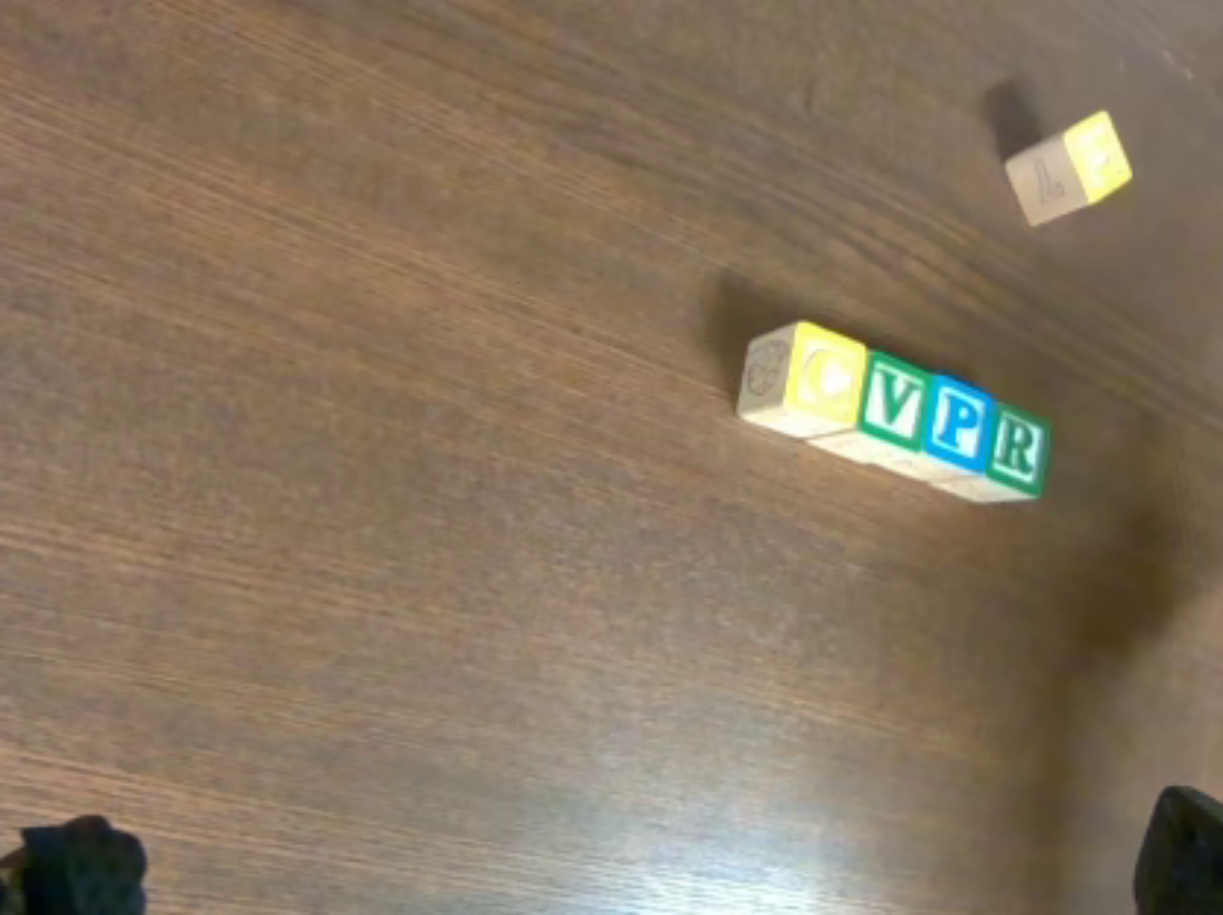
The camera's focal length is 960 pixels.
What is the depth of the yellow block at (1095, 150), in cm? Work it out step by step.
Physical size ≈ 3.1 cm
Endpoints: (1083, 122), (1113, 192)
Size in the image = √((1113 - 1083)² + (192 - 122)²) = 76 px
Depth = focal length × physical size / size in the image = 960 × 3.1 / 76 = 39.2 cm
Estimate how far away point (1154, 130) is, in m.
0.446
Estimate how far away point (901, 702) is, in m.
0.363
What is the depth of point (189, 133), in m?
0.266
